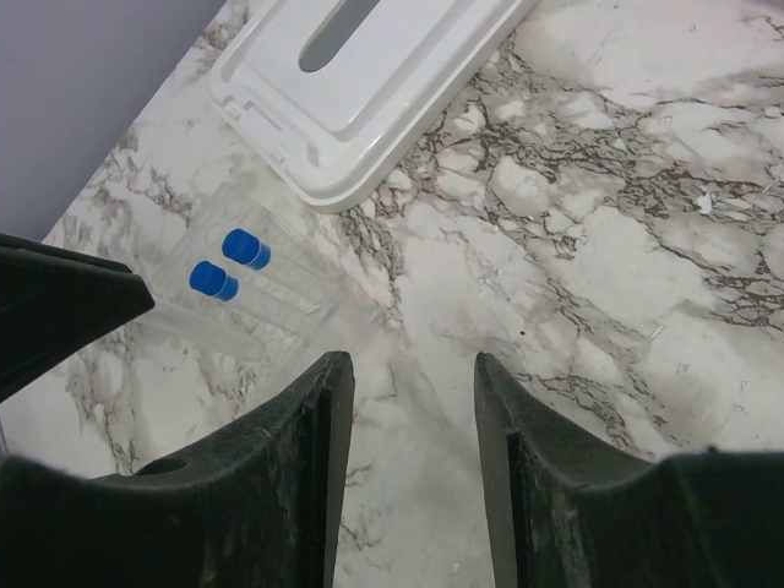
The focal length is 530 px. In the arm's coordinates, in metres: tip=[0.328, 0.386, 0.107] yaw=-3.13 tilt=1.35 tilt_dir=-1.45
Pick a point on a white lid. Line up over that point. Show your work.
White lid: at (335, 119)
Spot straight below the gripper: (516, 426)
Error right in the picture ≈ -0.092 m
Error up in the picture ≈ 0.190 m
Picture right, in the arm's axes = (cos(yaw), sin(yaw)) = (cos(-3.13), sin(-3.13)) = (-1.000, -0.012)
Picture up, in the arm's axes = (-sin(yaw), cos(yaw)) = (0.012, -1.000)
Move = error right · picture right + error up · picture up = -0.092 · (-1.000, -0.012) + 0.190 · (0.012, -1.000) = (0.094, -0.189) m
Goal = tip + move = (0.328, 0.386) + (0.094, -0.189) = (0.422, 0.197) m
Length of the move = √(0.094² + (-0.189)²) = 0.211 m
Lined up before the move (within 0.02 m)? 0.211 ≥ 0.02, so no
